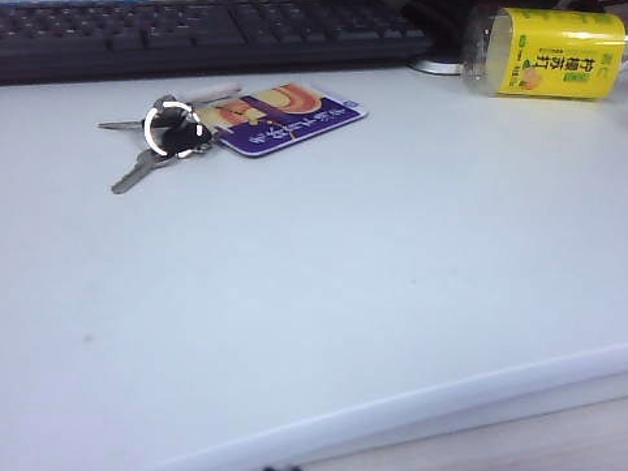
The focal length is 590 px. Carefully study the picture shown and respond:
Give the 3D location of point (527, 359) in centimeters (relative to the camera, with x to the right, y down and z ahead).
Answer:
(8.5, 4.9, 23.2)

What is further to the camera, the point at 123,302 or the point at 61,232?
the point at 61,232

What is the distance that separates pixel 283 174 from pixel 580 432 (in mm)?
203

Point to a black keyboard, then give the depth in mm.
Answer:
[164,37], 438 mm

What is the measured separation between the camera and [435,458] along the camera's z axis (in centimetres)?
26.0

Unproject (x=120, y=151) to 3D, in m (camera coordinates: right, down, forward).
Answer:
(-0.111, -0.048, 0.350)

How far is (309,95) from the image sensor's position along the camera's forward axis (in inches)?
16.57

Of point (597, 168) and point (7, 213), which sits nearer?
point (7, 213)

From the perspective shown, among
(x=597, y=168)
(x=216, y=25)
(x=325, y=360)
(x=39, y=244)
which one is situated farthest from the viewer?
(x=216, y=25)

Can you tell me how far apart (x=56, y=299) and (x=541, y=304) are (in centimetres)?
20.6

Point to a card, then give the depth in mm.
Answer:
(287, 116), 389 mm

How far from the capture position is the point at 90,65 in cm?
41.7

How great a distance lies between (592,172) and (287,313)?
22.7cm

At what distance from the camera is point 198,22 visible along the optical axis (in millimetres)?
466

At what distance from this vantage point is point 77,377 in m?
0.216

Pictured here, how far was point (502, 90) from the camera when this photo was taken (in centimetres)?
44.3

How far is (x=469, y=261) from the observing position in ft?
0.925

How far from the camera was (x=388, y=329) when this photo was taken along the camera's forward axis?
242mm

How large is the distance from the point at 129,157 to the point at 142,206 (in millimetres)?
52
